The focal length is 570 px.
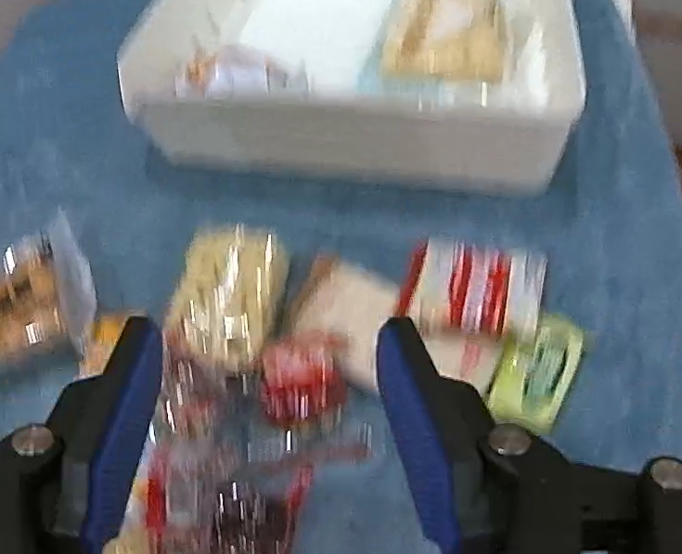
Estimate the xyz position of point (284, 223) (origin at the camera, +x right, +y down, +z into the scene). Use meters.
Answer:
(-0.038, -0.036, 0.383)

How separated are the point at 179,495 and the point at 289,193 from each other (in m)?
0.216

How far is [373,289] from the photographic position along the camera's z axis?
13.37 inches

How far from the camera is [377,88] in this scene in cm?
41.1

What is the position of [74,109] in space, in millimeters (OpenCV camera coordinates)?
(-247, -151, 471)

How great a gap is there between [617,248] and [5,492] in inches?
14.15

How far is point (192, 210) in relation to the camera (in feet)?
1.308

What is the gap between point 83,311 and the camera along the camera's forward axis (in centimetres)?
33.9

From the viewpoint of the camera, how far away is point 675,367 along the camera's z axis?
30.0cm

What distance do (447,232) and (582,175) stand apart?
108 mm

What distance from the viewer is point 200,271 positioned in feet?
1.113

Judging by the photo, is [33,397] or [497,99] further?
[497,99]

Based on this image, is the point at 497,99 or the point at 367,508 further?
the point at 497,99

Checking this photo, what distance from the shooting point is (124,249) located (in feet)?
1.278

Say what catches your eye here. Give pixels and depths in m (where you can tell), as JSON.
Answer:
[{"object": "red-and-clear crinkled packet", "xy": [239, 519]}, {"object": "pale yellow biscuit packet", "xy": [448, 36], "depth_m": 0.398}]

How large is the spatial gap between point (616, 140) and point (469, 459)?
1.209 ft

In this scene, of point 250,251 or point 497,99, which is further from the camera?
point 497,99

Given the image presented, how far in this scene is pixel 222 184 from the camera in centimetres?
40.6
